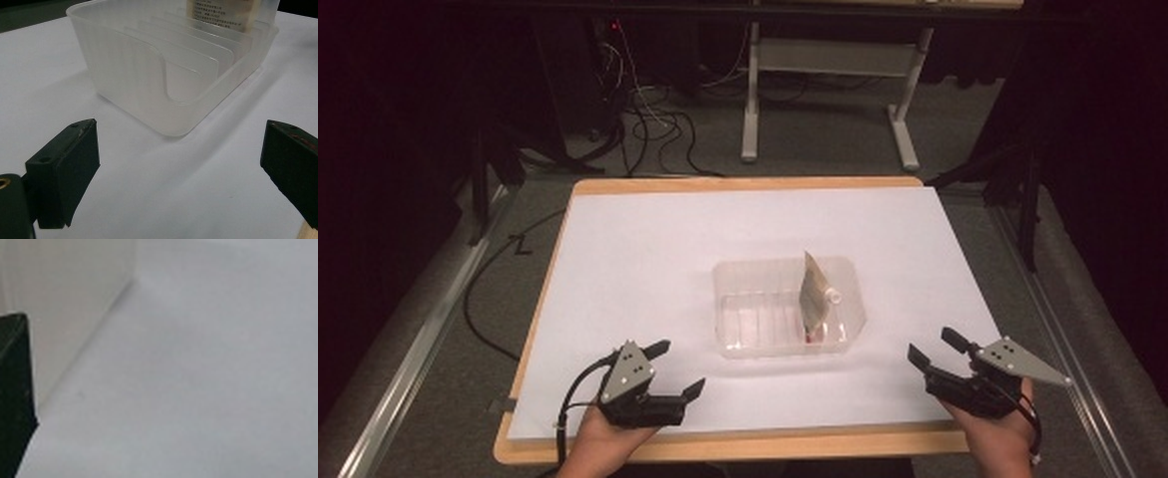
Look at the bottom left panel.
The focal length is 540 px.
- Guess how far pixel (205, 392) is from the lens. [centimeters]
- Around 23 cm.
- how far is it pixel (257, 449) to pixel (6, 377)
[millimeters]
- 139 mm or so.
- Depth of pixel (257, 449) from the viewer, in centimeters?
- Somewhere near 21 cm.
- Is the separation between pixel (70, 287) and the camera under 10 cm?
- no
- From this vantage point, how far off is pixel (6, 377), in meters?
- Around 0.09 m.
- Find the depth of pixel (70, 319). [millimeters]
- Looks like 225 mm.
